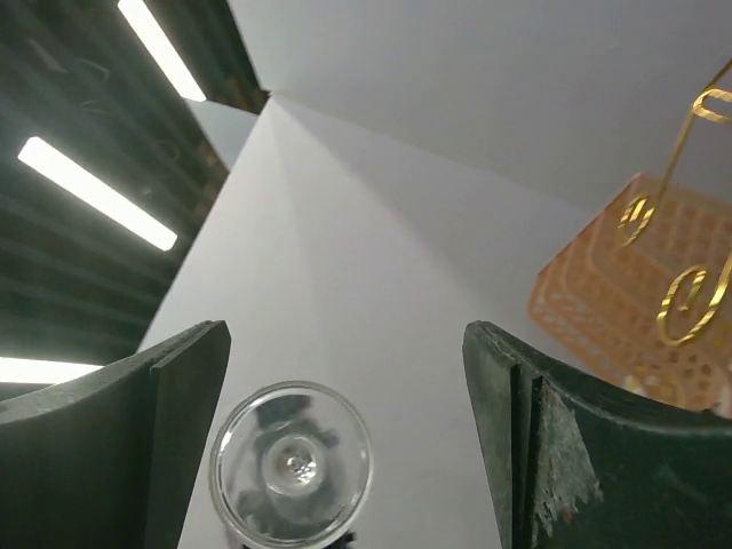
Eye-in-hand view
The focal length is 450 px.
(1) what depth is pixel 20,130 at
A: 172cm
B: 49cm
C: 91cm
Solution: A
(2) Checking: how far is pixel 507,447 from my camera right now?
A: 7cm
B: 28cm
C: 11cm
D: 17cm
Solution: C
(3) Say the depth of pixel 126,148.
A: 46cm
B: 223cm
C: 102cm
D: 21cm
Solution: B
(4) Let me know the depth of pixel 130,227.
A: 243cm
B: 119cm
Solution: A
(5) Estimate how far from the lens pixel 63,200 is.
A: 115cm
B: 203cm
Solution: B
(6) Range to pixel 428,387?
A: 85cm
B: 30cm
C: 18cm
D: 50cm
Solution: A
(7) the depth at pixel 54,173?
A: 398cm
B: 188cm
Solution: B
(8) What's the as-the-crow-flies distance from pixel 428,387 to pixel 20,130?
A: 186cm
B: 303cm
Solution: A
